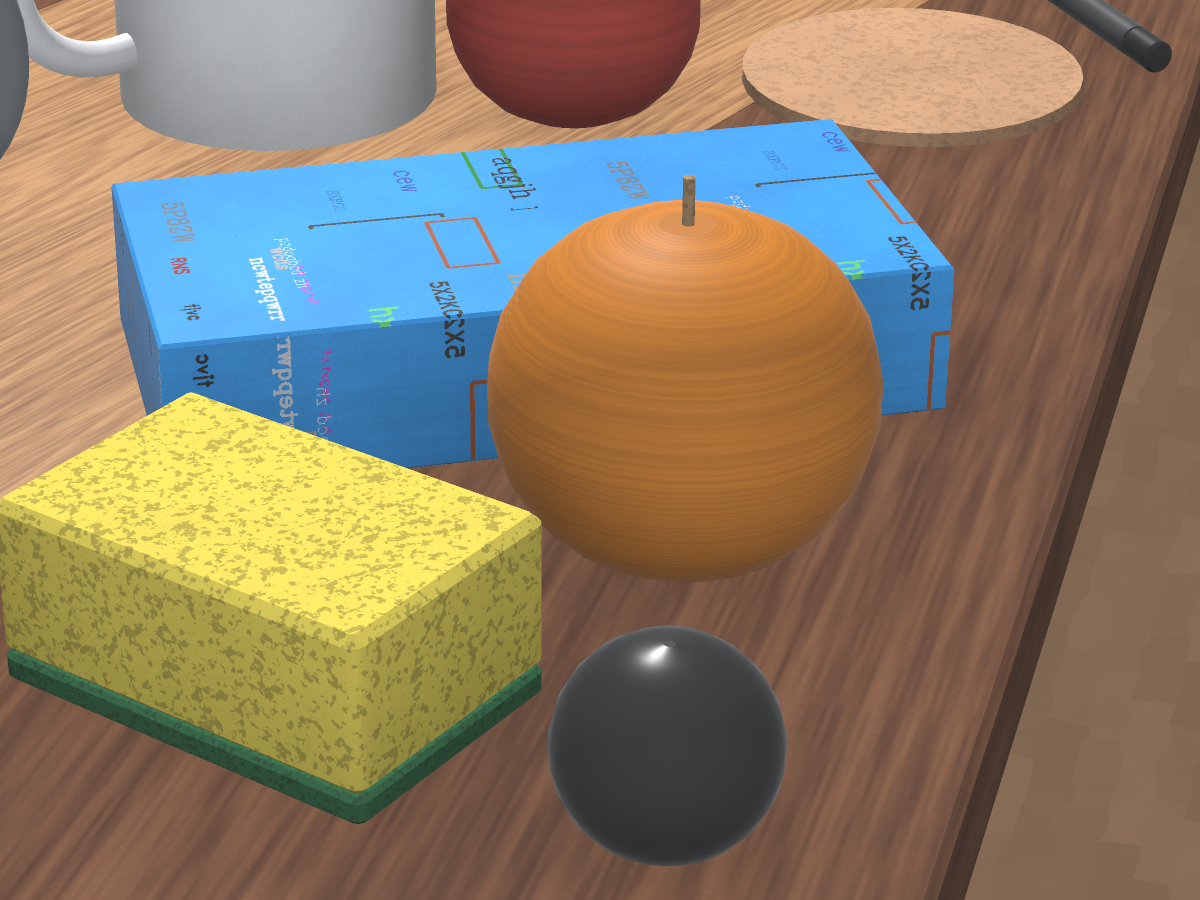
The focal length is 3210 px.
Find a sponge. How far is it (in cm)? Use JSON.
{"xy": [273, 602], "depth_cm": 58.0}
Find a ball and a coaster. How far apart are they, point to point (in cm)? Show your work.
Ball: at (667, 746), depth ≈ 55.2 cm
Coaster: at (913, 76), depth ≈ 90.6 cm
Offset across the image ≈ 17.4 cm
Depth offset = 90.6 − 55.2 = 35.4 cm
Straight-line distance = √(offset across the image² + depth offset²) = √(17.4² + 35.4²) = 39.4 cm
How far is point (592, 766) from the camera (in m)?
0.557
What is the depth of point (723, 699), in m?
0.557
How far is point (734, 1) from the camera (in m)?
0.969
